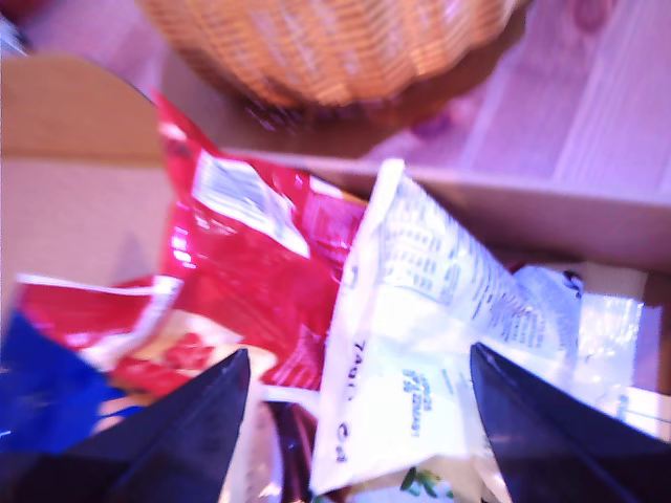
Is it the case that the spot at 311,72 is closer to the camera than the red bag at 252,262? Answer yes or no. no
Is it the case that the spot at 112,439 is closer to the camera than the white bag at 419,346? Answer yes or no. yes
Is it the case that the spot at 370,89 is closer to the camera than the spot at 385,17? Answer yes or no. no
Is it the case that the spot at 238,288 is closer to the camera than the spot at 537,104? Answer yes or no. yes
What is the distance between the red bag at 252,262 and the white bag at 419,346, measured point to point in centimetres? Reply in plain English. Approximately 6.3 cm.
